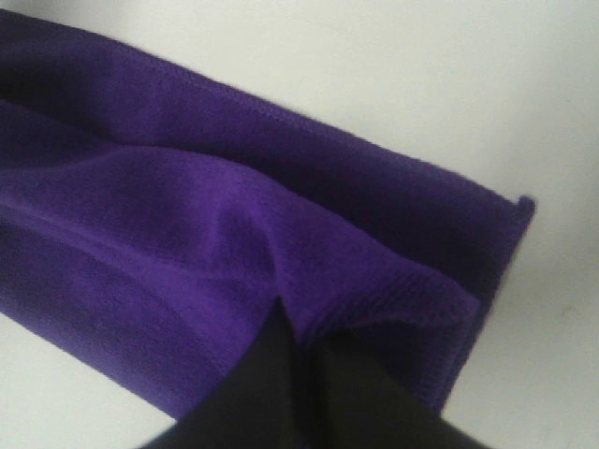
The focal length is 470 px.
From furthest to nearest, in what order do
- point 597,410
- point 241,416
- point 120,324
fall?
1. point 120,324
2. point 597,410
3. point 241,416

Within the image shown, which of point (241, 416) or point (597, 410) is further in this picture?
point (597, 410)

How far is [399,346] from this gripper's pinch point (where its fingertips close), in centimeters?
4.1

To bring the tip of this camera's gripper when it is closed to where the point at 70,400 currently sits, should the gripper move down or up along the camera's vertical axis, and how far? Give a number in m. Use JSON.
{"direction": "down", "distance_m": 0.052}

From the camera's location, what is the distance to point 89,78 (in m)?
0.189

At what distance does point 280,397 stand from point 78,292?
146 mm

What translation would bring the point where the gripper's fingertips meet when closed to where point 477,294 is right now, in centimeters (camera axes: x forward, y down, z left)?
(2.2, -0.5, -5.4)

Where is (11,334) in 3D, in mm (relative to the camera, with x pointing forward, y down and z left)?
(215, 57, 131)

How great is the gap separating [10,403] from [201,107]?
166mm

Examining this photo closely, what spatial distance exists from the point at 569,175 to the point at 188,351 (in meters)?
0.140

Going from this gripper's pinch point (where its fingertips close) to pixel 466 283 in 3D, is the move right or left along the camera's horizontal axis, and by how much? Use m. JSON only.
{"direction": "right", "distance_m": 0.051}

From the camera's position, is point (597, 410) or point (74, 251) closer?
point (597, 410)

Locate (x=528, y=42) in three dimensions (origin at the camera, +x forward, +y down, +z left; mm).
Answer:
(135, -47, -65)

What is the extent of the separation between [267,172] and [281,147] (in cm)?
1.0

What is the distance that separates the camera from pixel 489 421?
144mm

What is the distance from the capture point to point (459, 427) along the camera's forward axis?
148 mm

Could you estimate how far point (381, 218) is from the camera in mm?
151

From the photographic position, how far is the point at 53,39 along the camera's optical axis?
0.628ft

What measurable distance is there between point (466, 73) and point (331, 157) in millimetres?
48

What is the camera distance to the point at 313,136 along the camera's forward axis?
15.8 cm

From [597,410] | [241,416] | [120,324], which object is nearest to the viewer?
[241,416]

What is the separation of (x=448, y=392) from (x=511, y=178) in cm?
6.8

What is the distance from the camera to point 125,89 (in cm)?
18.4

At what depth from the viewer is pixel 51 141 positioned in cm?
18.4

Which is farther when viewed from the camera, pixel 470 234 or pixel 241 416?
pixel 470 234

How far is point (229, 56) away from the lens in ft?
0.550

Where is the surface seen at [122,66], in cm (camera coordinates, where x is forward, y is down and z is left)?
(18.4, -5.5, 6.9)
